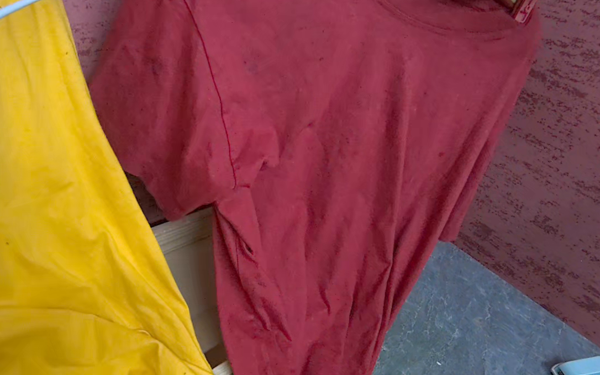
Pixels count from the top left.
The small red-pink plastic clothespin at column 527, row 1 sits 0.431 m from the camera.
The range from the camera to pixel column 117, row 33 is 0.383 m.
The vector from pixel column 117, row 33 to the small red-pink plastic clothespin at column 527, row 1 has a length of 0.422 m.
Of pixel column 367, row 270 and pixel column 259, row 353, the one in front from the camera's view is pixel column 259, row 353.
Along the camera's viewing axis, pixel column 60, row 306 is 0.314 m out.
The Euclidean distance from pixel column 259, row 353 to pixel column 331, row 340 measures 0.129 m.
